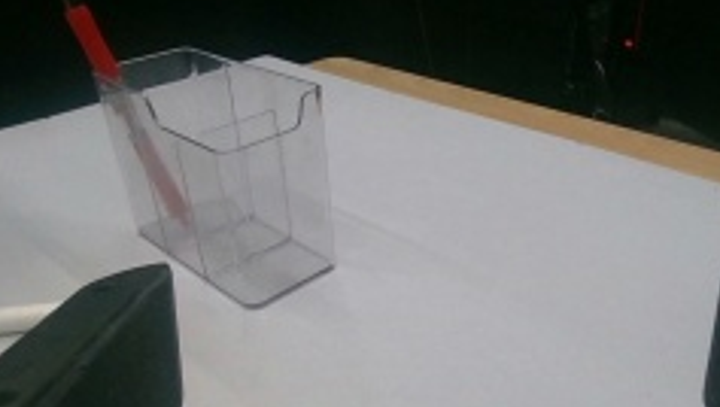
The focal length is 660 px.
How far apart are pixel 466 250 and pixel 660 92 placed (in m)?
2.016

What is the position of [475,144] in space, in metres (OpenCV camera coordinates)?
(0.089, -0.045, 0.514)

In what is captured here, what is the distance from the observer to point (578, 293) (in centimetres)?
33.5

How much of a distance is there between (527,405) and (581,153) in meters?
0.268

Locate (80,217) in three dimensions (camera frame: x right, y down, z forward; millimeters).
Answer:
(-184, 10, 440)

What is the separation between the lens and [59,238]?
1.362ft

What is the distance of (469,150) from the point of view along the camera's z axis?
50.6 centimetres

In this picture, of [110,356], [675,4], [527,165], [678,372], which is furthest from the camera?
[675,4]

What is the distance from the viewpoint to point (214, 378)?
290mm

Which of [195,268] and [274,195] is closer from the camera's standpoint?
[274,195]

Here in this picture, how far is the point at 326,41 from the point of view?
162.8cm

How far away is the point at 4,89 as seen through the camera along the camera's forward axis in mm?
1109

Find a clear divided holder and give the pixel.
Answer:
[232,180]

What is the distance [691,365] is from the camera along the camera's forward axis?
0.281m

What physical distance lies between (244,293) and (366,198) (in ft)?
0.448

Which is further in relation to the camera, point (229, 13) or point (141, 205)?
point (229, 13)

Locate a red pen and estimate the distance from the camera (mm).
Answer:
(89,34), 359 mm

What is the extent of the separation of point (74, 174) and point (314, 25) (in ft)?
3.808

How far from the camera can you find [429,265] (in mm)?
365
